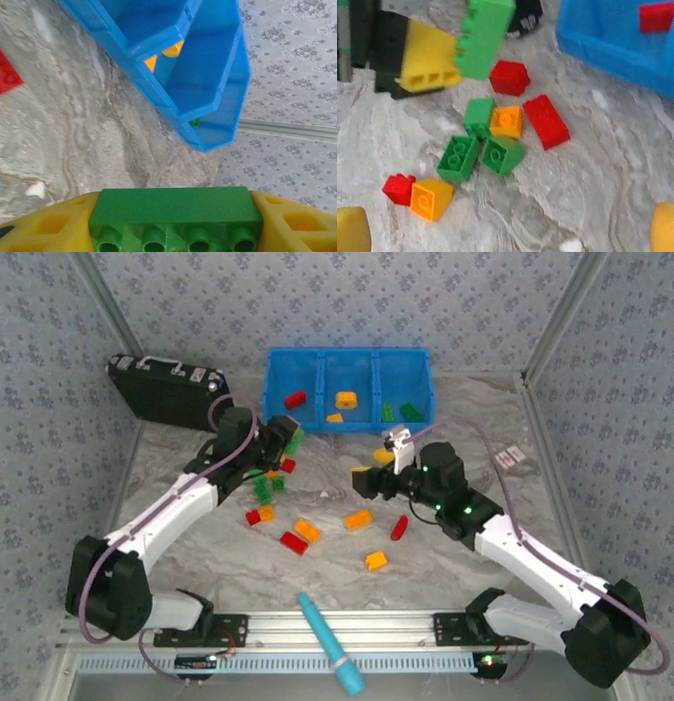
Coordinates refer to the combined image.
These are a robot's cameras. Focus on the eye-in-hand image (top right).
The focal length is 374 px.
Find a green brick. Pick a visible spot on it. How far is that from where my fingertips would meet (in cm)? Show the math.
Where the fingertips would meet: pixel (510, 223), depth ≈ 9.3 cm
Green brick: pixel (484, 34), depth ≈ 22.4 cm
Forward = object depth - fingertip depth = 22.4 - 9.3 = 13.1 cm
Right of the fingertips ≈ -1.4 cm
Down from the fingertips ≈ -6.4 cm
Total distance = sqrt(forward^2 + right^2 + down^2) = sqrt(13.1^2 + (-1.4)^2 + (-6.4)^2) = 14.6 cm
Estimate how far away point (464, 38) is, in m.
0.232
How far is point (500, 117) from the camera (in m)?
0.440
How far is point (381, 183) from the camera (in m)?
0.443
